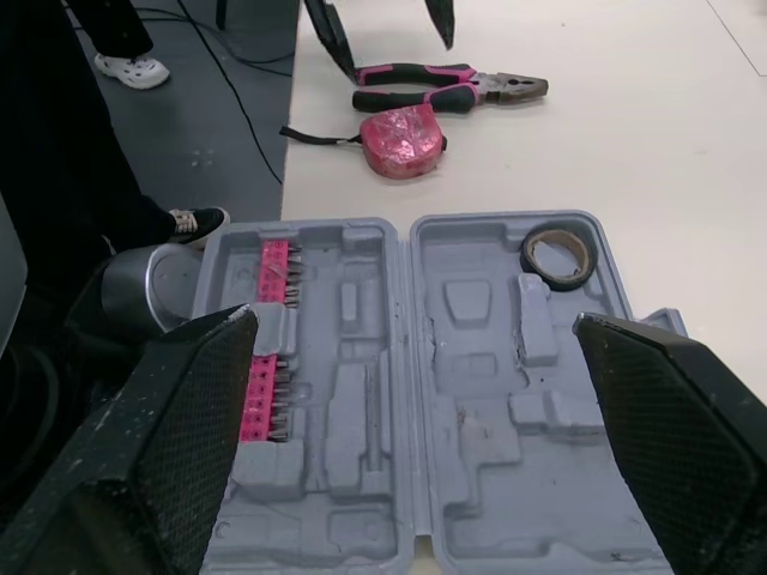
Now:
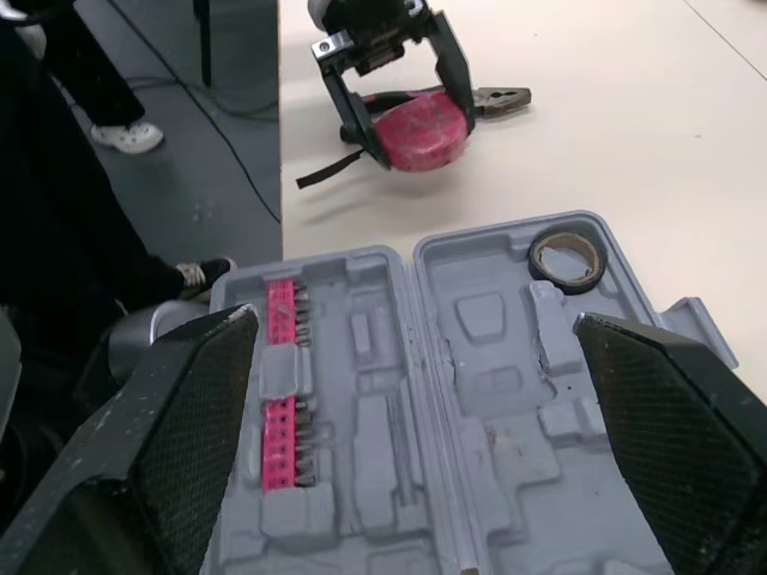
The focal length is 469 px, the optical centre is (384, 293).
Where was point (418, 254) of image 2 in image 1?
[415, 232]
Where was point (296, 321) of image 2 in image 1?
[287, 282]
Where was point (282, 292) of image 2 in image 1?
[276, 252]
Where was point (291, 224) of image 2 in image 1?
[293, 183]
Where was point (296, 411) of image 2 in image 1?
[277, 369]
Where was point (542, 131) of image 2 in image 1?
[553, 125]
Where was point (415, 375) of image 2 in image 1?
[396, 349]
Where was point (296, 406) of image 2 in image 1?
[277, 364]
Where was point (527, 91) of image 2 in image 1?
[545, 83]
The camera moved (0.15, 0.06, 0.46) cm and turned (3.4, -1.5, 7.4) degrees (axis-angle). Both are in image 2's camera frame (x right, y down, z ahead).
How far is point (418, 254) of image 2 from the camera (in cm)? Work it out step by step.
In image 1: (415, 232)
Lens distortion: small
With the camera's turn undone = (415, 232) rotated by (-3.4, 1.5, -7.4) degrees = (421, 256)
Parallax in x = 421 − 418 = 3 px, too small to triangulate
Depth ≈ 28.2 cm
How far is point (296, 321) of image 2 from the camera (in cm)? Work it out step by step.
In image 1: (287, 282)
Lens distortion: small
With the camera's turn undone = (287, 282) rotated by (-3.4, 1.5, -7.4) degrees = (301, 322)
Parallax in x = 301 − 296 = 5 px, too small to triangulate
Depth ≈ 27.7 cm
